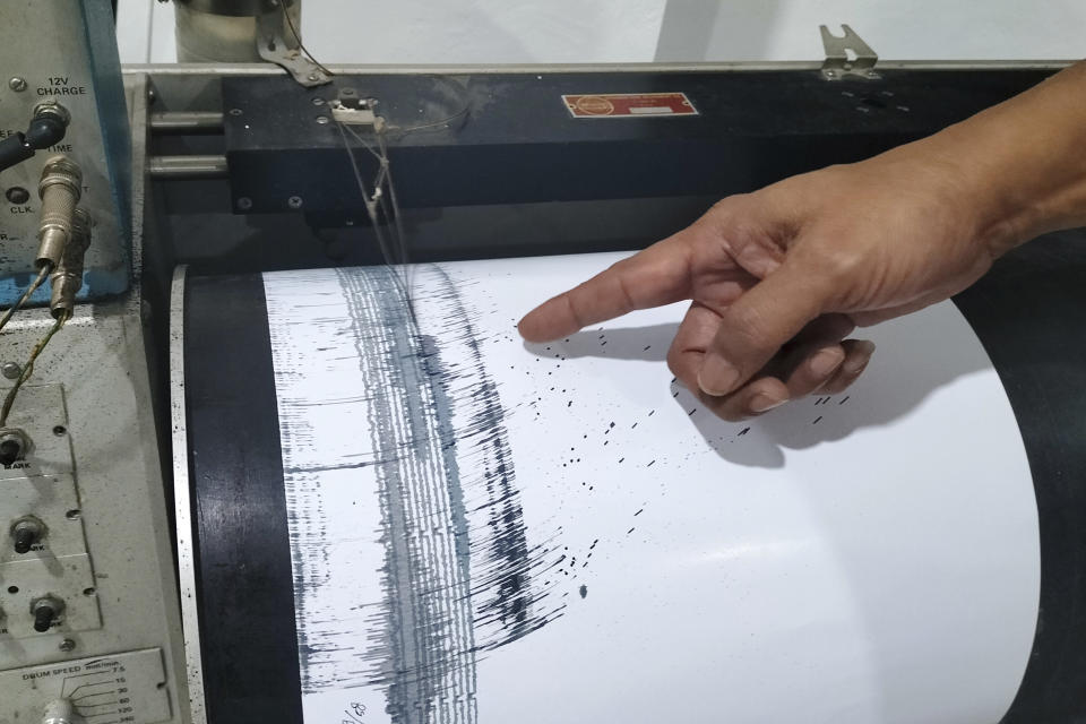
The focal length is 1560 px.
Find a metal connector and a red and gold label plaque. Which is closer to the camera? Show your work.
Metal connector: at (57, 208), depth ≈ 52.2 cm
Red and gold label plaque: at (629, 105), depth ≈ 68.7 cm
Compare the depths: 52.2 < 68.7
Answer: metal connector
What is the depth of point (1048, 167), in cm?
57.9
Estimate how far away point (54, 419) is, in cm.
56.3
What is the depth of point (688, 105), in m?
0.694
